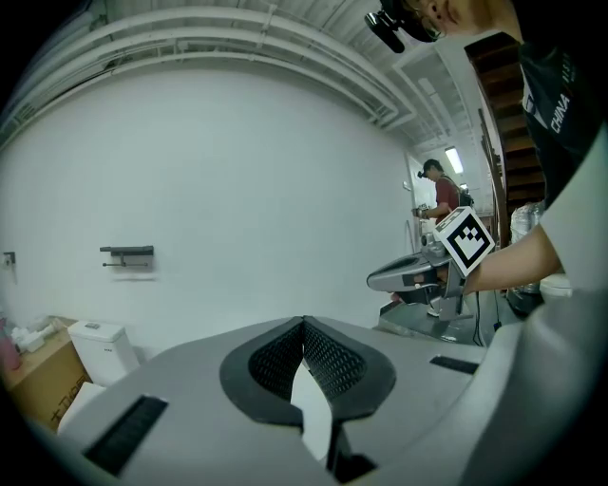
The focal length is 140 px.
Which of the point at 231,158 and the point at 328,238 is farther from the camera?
the point at 328,238

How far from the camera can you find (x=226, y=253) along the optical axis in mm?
722

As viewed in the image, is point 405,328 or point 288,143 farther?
point 405,328

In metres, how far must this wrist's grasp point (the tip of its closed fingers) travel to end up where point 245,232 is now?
0.746

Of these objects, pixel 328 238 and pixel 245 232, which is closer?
pixel 245 232

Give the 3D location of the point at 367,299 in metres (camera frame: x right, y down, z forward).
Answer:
(0.592, 0.517, 1.222)

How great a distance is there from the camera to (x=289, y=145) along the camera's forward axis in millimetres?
896

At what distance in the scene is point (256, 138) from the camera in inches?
31.12

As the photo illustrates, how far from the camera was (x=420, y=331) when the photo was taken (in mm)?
946

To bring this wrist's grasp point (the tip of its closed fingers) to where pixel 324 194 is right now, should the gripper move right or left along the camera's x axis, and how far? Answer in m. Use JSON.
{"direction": "right", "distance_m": 0.147}

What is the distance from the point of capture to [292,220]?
897mm

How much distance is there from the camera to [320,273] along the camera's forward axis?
987 millimetres

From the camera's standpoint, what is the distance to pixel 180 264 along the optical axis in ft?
2.007

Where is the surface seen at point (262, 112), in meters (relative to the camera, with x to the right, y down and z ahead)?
(-0.291, -0.947, 0.799)

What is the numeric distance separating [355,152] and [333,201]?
640mm

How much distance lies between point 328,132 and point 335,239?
94.2 cm

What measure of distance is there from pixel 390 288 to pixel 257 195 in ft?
2.656

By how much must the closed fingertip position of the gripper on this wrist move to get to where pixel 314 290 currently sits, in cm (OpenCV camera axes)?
(7.3, 27.3, 85.5)

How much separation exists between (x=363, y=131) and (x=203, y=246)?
6.048ft

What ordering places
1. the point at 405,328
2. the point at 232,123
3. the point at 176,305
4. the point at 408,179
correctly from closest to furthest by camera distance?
the point at 176,305 < the point at 232,123 < the point at 405,328 < the point at 408,179

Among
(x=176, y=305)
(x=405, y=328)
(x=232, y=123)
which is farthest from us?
(x=405, y=328)

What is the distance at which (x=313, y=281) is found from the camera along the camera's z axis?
3.148 ft

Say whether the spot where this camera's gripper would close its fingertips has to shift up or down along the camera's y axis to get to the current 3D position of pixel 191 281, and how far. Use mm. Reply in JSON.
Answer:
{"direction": "down", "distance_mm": 145}

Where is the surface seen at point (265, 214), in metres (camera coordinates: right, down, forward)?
(-0.222, -0.176, 0.821)

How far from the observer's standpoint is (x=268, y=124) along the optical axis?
823 millimetres

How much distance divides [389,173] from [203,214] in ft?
6.116

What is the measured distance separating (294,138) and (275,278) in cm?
99.2
